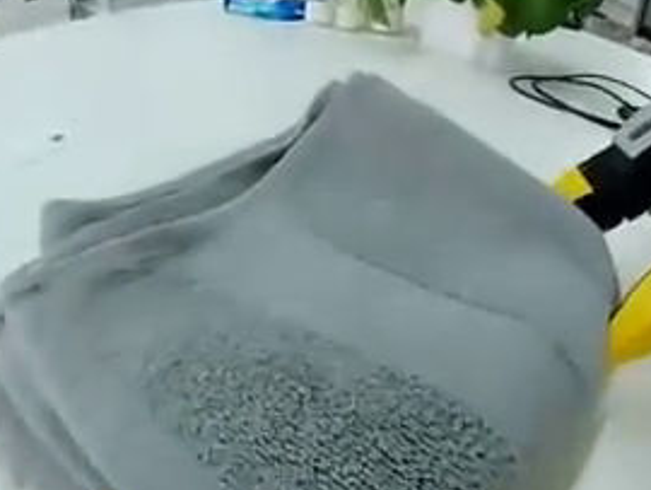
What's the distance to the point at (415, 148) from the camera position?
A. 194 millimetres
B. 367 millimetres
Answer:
A
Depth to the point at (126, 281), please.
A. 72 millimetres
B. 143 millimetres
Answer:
B
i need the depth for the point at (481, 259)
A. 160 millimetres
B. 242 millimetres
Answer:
A
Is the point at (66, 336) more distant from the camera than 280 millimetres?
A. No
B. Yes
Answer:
A
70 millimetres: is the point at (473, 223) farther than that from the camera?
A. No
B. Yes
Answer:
B
